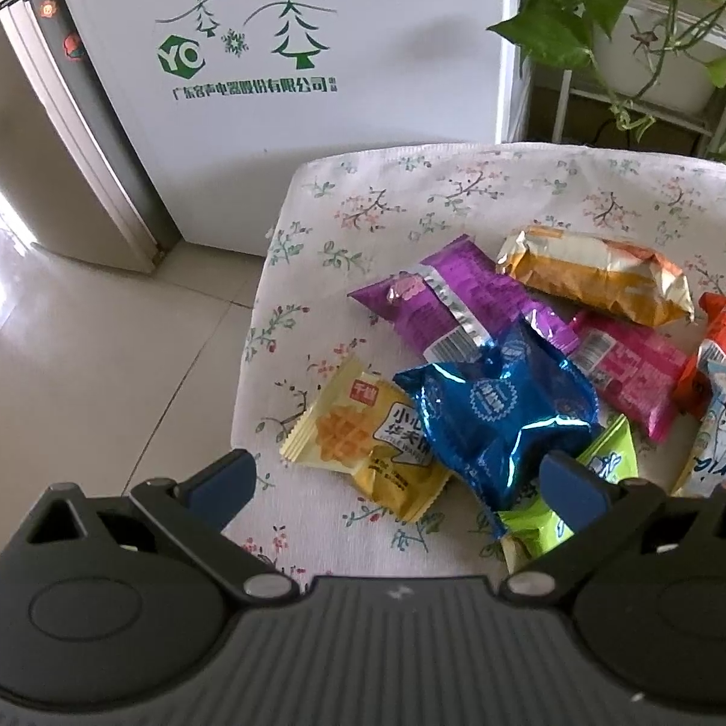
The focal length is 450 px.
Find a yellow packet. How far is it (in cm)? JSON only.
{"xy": [363, 428], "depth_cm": 22.3}
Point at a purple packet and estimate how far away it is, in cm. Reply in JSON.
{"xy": [446, 306], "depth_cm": 24.0}
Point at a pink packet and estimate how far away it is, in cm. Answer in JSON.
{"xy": [630, 363], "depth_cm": 23.3}
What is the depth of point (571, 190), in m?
0.341
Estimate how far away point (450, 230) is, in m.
0.320
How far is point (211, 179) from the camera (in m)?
0.533
